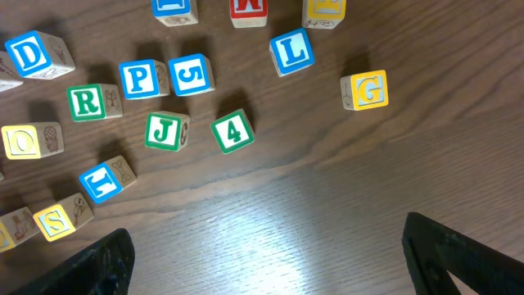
How far ahead of the fingertips is the green-faced cube near [95, 102], measured along the gripper's pointing direction?
=> ~5.8 inches
The wooden block near [33, 139]: nearer than 19 inches to the end effector's fingertips?
=> yes
How far should the hand move laterally to line up with the green-faced cube near [95, 102]?
=> left 5.6 inches
What's the image-vertical offset of the green-faced cube near [95, 102] from the gripper's line in the wrist camera?
=> up 0.5 inches
